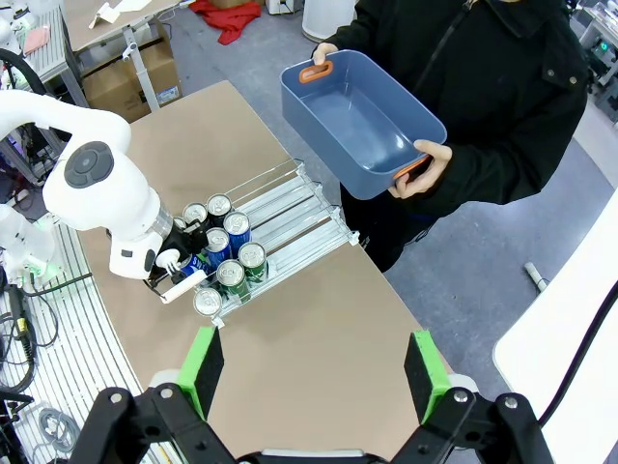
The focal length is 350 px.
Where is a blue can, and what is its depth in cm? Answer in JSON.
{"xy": [217, 250], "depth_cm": 64.0}
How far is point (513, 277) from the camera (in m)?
1.801
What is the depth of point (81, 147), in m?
0.347
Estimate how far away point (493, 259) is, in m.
1.835
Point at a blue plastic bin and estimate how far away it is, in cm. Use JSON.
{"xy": [354, 115], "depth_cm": 65.5}
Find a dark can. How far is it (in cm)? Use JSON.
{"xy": [252, 253], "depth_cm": 64.1}
